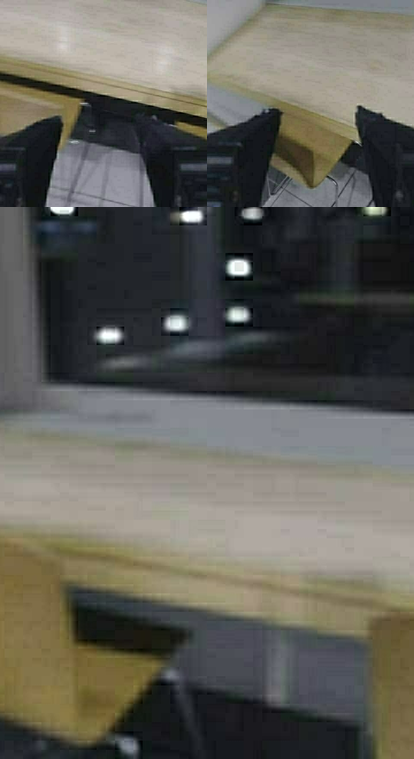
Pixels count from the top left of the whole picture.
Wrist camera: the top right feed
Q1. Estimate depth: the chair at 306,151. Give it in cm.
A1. around 106.5 cm

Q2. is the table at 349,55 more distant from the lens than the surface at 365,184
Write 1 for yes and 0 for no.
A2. 0

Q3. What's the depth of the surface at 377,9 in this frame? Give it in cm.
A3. around 106.4 cm

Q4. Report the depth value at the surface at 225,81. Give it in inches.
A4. around 42.3 in

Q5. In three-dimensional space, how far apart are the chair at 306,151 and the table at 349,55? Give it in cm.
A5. around 39.5 cm

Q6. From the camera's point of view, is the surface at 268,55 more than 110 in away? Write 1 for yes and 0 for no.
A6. 0

